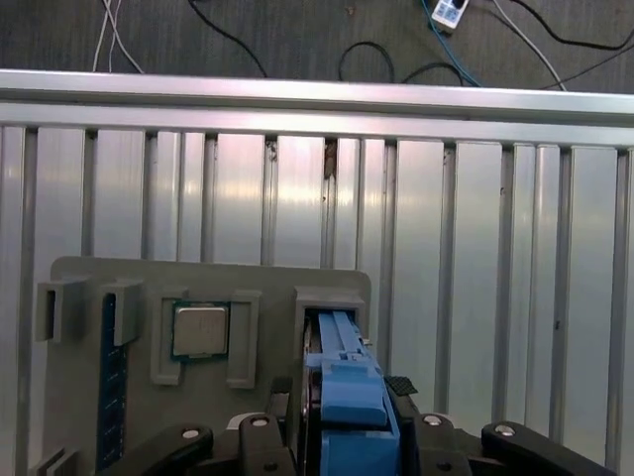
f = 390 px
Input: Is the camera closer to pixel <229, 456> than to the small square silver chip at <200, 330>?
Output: yes
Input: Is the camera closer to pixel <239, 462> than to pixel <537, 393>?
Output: yes
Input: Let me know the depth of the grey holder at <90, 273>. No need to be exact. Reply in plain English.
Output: It's about 251 mm away.
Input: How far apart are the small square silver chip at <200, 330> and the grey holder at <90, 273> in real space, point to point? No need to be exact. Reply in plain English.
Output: Just about 82 mm.
